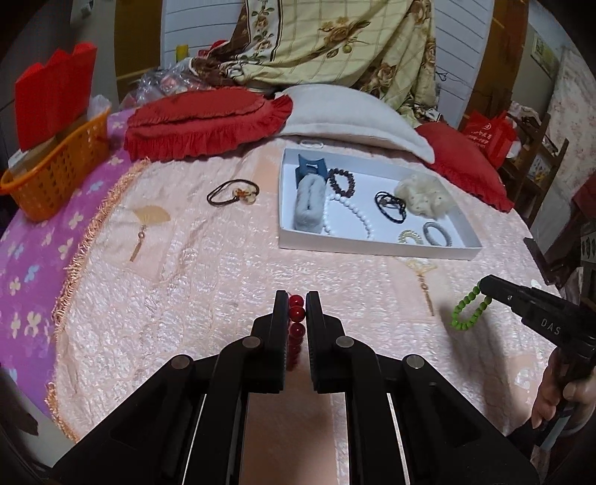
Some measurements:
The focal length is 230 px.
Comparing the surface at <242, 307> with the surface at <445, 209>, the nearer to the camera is the surface at <242, 307>.
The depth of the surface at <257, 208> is 32 cm.
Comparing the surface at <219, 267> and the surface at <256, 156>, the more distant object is the surface at <256, 156>.
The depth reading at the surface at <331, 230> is 31 cm.
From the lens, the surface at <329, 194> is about 36 cm away.
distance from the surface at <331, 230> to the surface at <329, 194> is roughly 8 cm
